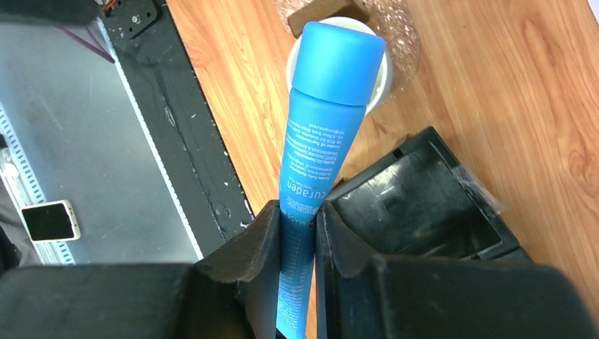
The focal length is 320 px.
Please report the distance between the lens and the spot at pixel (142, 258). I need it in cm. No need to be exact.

56 centimeters.

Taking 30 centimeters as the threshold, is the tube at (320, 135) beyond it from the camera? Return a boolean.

False

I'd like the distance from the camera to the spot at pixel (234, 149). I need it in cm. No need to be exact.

43 centimeters.

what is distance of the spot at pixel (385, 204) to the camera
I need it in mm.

362 millimeters.

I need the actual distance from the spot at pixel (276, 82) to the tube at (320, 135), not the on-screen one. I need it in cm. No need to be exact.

30 centimeters.

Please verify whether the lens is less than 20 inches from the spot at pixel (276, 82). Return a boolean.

True

